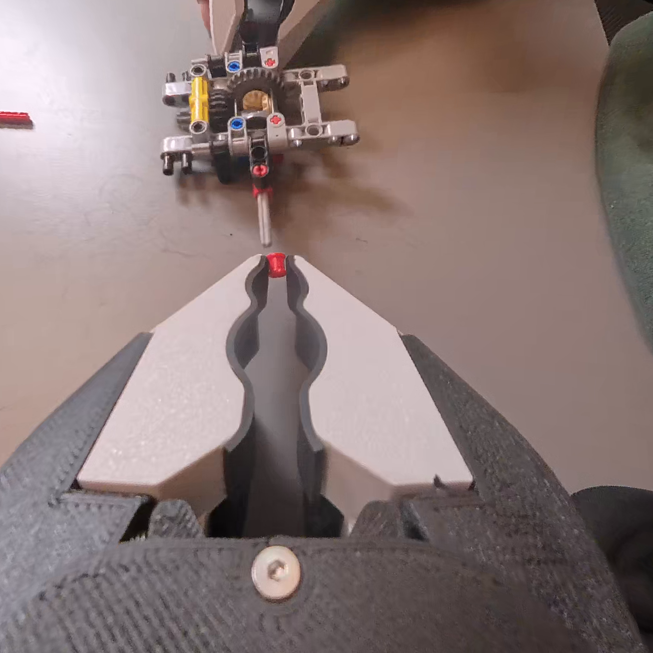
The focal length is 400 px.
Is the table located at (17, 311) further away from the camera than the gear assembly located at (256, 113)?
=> No
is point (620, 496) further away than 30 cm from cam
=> No
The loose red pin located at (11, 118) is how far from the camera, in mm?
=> Looks like 161 mm.
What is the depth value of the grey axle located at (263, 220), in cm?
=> 16 cm.
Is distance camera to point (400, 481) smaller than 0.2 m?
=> Yes
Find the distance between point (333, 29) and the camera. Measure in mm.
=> It's about 222 mm away.
